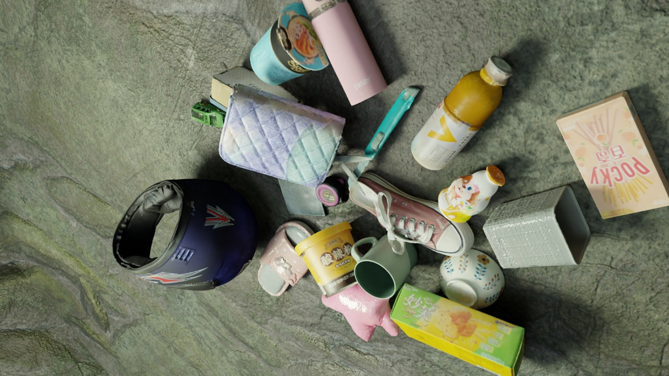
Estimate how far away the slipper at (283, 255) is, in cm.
110.2
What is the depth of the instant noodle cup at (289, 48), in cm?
80.1
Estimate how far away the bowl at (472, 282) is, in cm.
83.3
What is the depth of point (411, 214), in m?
0.785
